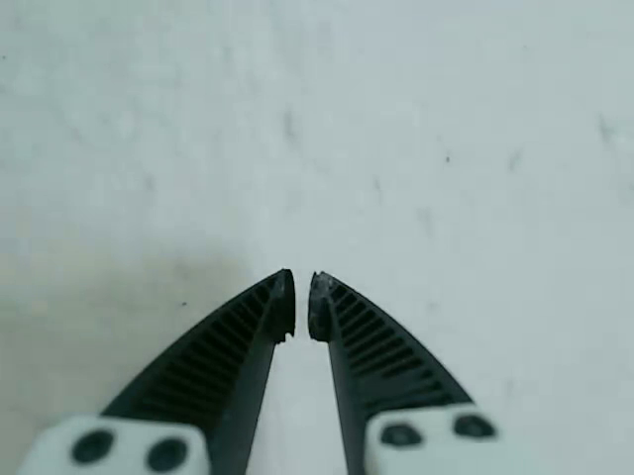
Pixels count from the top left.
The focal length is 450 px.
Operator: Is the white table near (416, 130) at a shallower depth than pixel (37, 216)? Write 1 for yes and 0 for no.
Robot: 0
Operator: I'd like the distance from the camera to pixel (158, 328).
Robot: 0.138 metres
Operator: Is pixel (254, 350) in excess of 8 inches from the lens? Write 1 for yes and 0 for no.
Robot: 0
